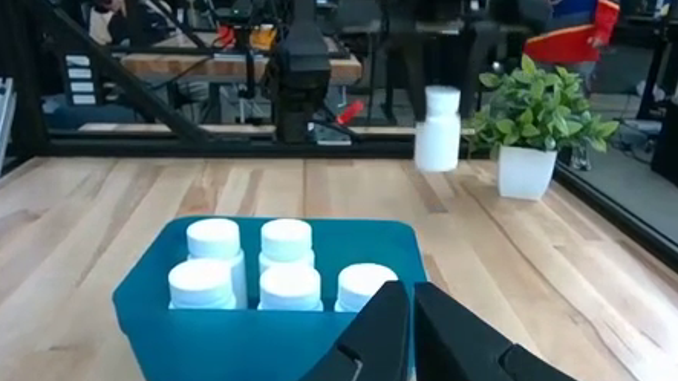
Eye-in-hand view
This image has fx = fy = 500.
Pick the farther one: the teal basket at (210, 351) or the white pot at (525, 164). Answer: white pot
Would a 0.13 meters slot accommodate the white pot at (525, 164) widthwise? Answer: Yes.
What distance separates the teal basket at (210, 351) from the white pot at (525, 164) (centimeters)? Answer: 44.6
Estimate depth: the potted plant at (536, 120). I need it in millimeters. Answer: 576
